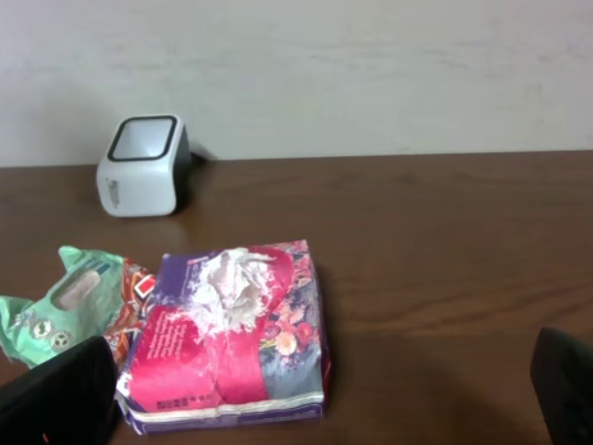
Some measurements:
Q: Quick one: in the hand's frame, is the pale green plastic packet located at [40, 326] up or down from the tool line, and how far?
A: Down by 4.5 in
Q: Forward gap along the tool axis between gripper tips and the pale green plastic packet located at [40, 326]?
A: 6.1 in
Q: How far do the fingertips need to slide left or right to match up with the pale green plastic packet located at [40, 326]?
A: Left by 7.5 in
